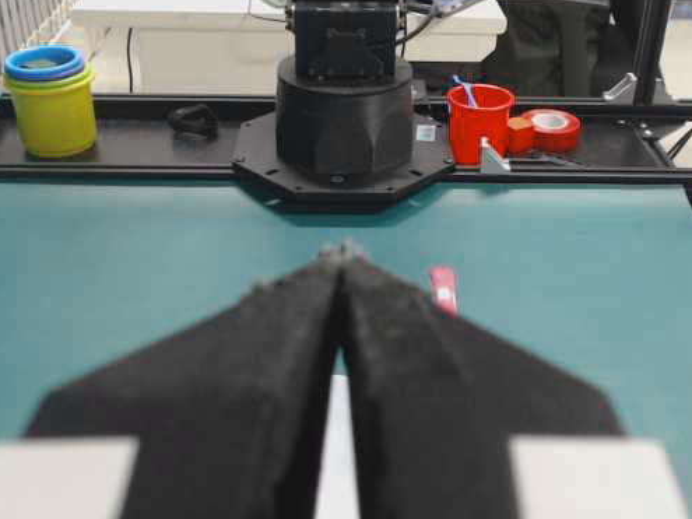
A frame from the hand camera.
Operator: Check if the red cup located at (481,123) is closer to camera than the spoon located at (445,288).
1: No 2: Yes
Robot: 1: No
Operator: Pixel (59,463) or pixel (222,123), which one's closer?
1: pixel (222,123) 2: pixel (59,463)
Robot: 2: pixel (59,463)
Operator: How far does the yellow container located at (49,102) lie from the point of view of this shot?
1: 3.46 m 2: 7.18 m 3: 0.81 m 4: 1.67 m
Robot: 3: 0.81 m
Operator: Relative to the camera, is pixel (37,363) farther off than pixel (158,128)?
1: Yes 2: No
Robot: 2: No
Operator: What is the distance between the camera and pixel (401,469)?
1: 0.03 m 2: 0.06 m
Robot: 2: 0.06 m
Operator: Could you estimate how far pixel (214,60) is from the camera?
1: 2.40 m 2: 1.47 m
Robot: 2: 1.47 m
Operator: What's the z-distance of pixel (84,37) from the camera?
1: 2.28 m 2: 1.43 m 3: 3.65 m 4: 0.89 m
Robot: 2: 1.43 m
